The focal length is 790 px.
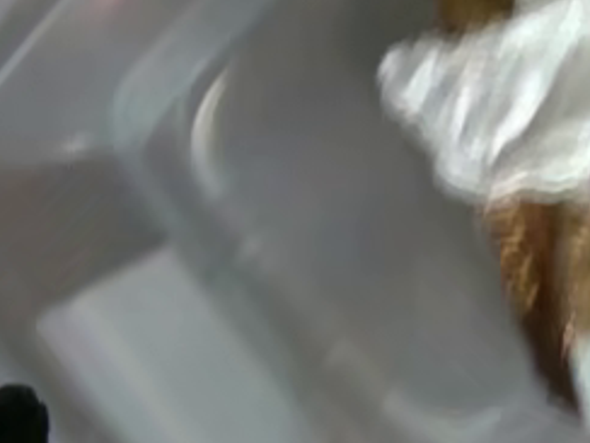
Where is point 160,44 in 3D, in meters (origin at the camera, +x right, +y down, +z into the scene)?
(-0.043, -0.058, 0.262)

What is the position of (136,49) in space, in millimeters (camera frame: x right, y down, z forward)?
(-49, -55, 255)

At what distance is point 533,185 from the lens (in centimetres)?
20.1

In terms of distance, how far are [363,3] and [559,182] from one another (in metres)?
0.09

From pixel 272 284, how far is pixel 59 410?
9.3 cm

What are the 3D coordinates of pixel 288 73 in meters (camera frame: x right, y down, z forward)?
(-0.001, -0.049, 0.261)

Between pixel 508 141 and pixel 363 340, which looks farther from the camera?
pixel 363 340

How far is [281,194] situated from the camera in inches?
10.70

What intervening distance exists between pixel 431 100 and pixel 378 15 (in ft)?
0.17

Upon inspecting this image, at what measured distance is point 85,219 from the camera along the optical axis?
0.803ft

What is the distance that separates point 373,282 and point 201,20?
0.339 ft

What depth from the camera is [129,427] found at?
0.694ft

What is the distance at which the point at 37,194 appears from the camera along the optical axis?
234mm

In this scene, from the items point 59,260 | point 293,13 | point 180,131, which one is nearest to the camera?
point 59,260

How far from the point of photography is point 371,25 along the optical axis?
24.6 cm

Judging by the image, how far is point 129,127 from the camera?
277mm

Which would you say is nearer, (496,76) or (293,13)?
(496,76)

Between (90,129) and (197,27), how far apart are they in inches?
1.87

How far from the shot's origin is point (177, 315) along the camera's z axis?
0.25 meters

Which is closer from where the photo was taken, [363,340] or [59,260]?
[59,260]

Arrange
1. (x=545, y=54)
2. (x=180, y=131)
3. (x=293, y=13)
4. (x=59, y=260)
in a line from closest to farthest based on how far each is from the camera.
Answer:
(x=545, y=54) < (x=59, y=260) < (x=293, y=13) < (x=180, y=131)

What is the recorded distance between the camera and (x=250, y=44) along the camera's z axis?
0.862 ft

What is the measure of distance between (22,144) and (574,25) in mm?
156
